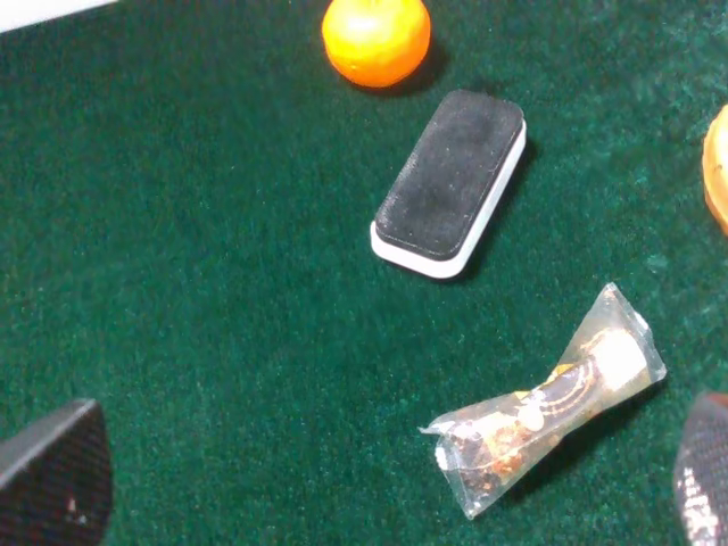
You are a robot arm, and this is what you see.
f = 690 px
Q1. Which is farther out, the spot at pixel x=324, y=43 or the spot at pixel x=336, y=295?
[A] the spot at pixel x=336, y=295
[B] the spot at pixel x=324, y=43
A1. [B] the spot at pixel x=324, y=43

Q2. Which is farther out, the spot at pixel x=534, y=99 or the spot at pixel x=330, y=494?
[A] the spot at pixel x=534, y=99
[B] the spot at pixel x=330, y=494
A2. [A] the spot at pixel x=534, y=99

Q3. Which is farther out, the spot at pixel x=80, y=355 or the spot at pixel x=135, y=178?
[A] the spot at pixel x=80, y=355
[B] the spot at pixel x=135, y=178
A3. [B] the spot at pixel x=135, y=178

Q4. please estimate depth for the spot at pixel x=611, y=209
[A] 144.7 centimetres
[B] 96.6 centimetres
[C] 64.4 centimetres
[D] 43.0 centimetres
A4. [D] 43.0 centimetres

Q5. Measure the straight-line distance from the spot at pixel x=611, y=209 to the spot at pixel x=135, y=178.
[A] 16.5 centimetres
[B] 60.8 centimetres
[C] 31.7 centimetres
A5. [C] 31.7 centimetres

